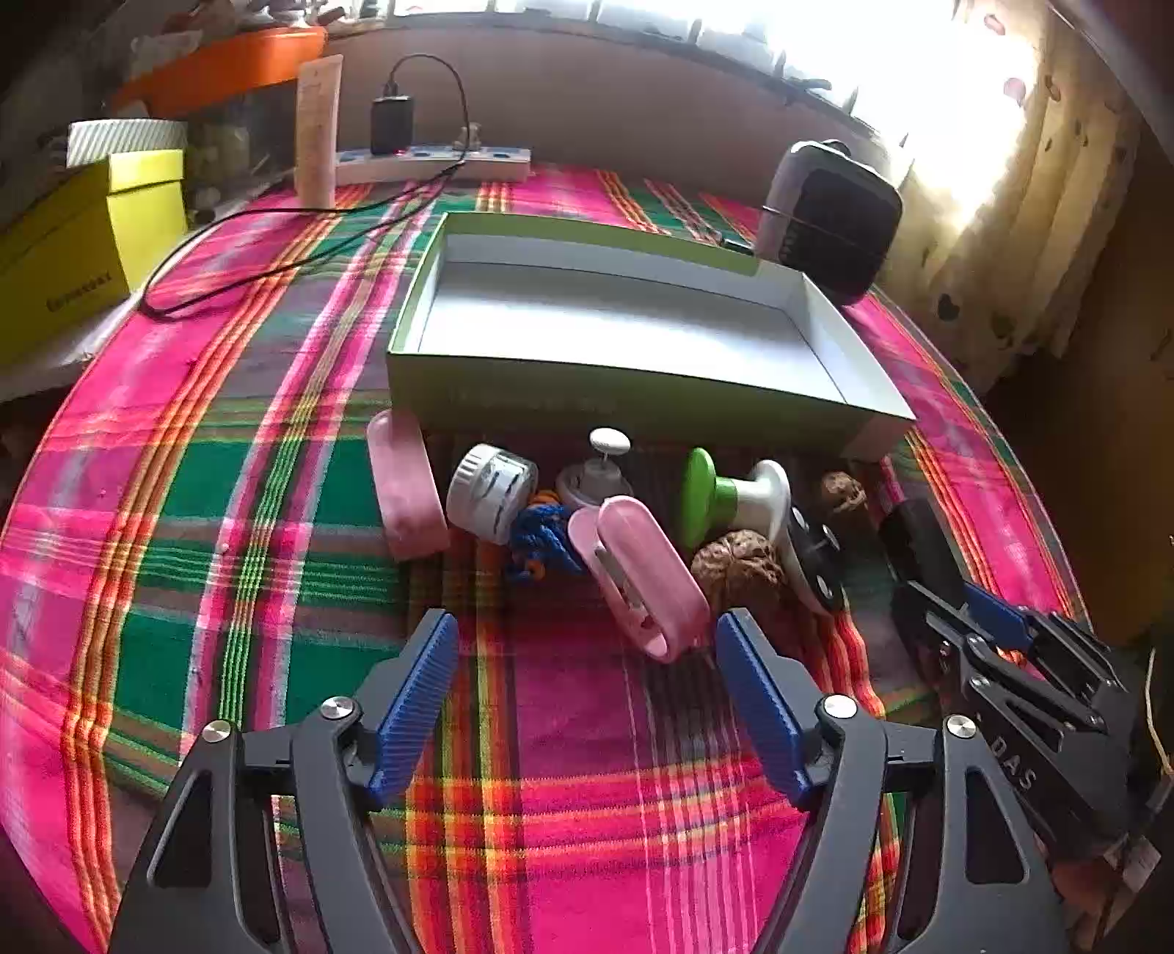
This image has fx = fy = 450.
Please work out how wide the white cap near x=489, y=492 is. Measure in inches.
0.9 inches.
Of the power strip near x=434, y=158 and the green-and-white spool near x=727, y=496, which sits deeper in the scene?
The power strip.
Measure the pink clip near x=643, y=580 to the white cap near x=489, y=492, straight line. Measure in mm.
49 millimetres.
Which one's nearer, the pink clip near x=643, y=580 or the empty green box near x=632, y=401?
The pink clip.
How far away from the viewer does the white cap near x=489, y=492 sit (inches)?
4.9 inches.
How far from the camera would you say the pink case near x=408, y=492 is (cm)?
12.2 centimetres.
